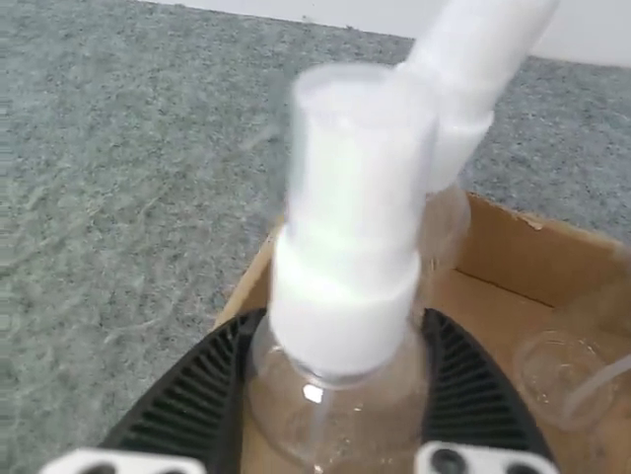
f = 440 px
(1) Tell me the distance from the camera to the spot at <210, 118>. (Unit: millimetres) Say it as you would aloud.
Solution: three hundred thirty-eight millimetres
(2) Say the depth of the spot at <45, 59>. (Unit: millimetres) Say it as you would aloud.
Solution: three hundred sixty-nine millimetres
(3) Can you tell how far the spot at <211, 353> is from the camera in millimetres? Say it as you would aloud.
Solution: one hundred seven millimetres
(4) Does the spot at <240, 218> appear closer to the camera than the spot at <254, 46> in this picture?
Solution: yep
